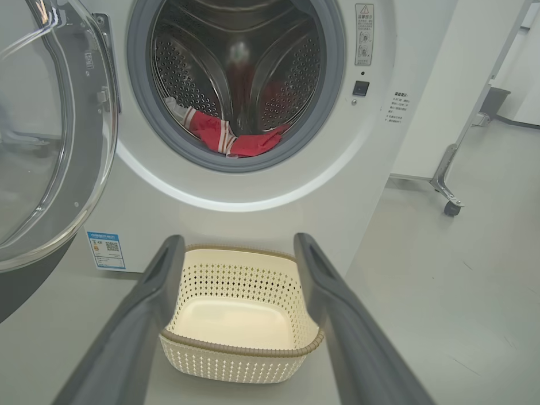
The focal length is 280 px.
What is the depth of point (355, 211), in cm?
53.5
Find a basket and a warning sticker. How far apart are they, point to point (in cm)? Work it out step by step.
Basket: pixel (240, 336), depth ≈ 56.1 cm
Warning sticker: pixel (104, 242), depth ≈ 59.1 cm
Difference in the image plane ≈ 34.1 cm
Depth difference = 59.1 - 56.1 = 3.0 cm
Total distance = √(difference in the image plane² + depth difference²) = √(34.1² + 3.0²) = 34.2 cm
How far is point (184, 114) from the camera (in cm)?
54.4
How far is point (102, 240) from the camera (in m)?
0.59
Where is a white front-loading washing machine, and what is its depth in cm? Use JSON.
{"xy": [321, 66], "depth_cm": 40.9}
